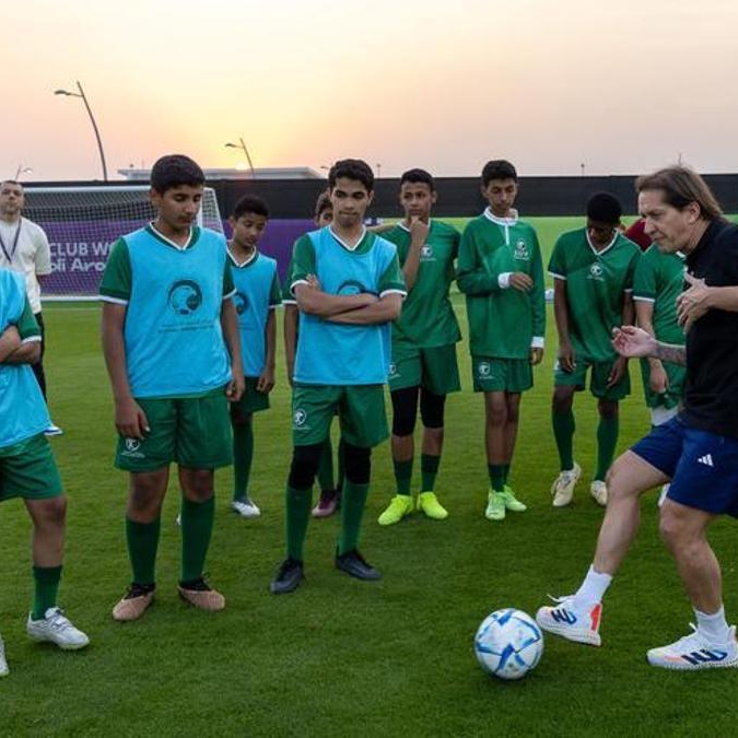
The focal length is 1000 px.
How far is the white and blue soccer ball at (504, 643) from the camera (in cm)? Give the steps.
Endpoints: (508, 607), (508, 680)
Real span ≈ 27.4 cm
Apparent span = 680 - 607 = 73 px
Depth = focal length × real span / apparent span = 1000 × 27.4 / 73 = 375.3 cm
